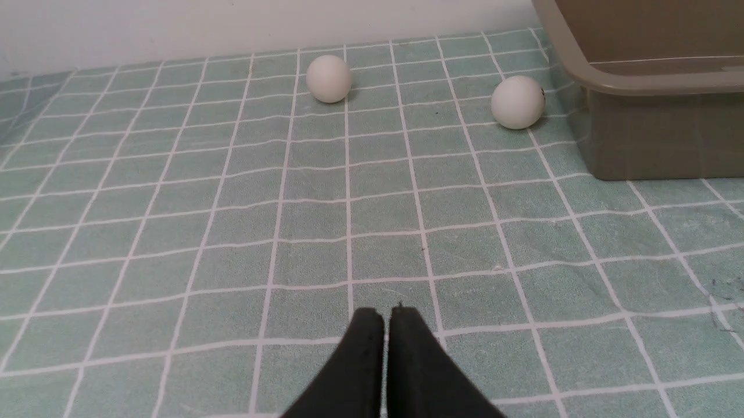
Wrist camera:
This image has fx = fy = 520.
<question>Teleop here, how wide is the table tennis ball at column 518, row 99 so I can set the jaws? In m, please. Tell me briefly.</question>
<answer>Just about 0.040 m.</answer>
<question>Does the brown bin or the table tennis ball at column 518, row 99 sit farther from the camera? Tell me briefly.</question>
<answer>I'd go with the brown bin.</answer>
